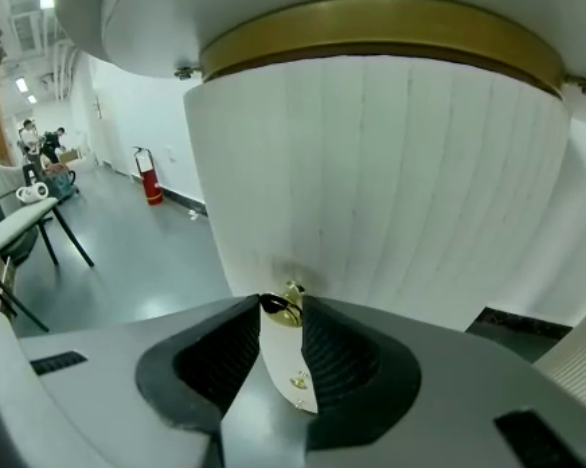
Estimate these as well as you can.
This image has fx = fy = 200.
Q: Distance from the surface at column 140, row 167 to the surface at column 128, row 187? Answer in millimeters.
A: about 840 mm
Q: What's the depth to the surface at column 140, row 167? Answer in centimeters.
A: about 122.0 cm
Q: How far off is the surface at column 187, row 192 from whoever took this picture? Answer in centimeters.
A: about 127.4 cm
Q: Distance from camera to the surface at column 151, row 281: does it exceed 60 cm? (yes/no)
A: yes
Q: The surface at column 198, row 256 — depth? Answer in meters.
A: about 0.976 m
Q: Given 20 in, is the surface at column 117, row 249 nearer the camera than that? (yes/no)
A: no
